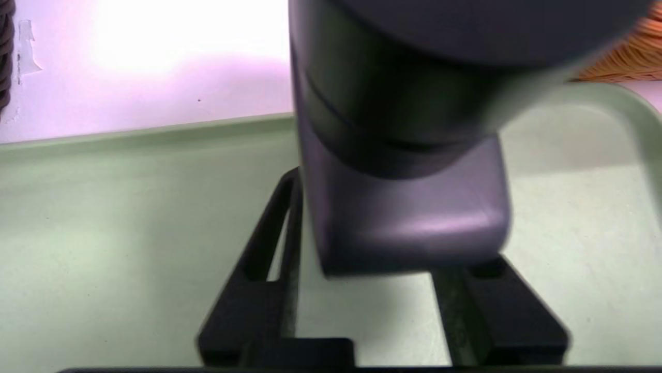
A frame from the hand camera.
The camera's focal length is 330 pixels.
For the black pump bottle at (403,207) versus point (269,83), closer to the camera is the black pump bottle at (403,207).
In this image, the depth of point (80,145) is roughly 6.2 inches.
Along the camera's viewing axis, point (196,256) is 6.0 inches out.
